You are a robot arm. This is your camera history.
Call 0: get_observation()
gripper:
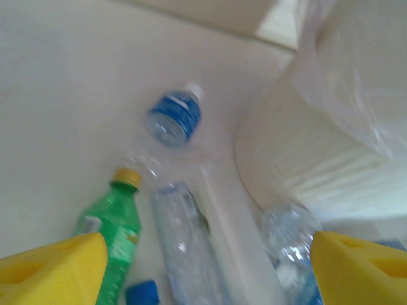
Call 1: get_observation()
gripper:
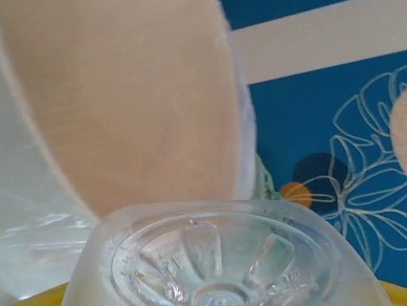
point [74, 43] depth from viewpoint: 367 mm
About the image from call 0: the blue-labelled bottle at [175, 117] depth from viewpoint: 300 mm
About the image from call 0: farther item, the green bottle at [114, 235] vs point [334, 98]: The green bottle at [114, 235]
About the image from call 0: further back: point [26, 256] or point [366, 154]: Point [366, 154]
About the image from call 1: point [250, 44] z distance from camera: 788 mm
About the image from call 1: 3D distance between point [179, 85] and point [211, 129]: 49 mm
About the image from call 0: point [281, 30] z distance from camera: 557 mm
